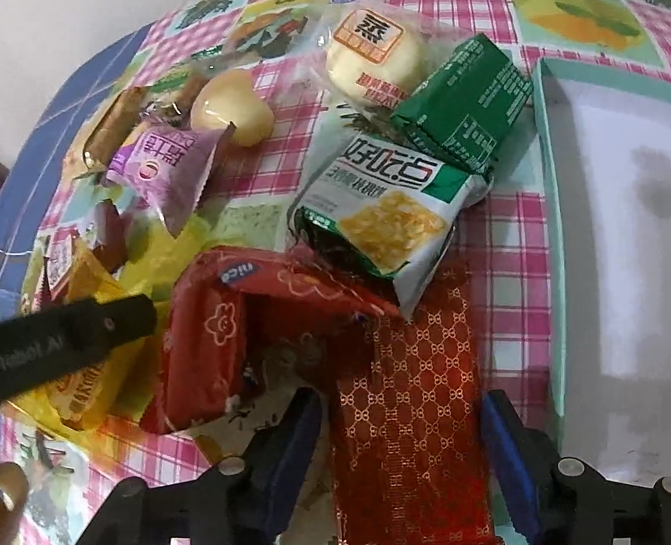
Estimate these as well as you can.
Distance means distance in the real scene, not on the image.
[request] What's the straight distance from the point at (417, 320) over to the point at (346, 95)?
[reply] 12.4 centimeters
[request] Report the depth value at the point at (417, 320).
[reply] 12.4 centimeters
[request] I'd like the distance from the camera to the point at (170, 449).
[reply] 15.0 centimeters
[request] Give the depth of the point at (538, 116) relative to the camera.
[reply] 14.2 centimeters
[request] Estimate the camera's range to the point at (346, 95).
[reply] 17.6 centimeters
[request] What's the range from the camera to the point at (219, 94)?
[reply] 18.3 centimeters
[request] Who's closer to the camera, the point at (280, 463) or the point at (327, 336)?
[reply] the point at (280, 463)
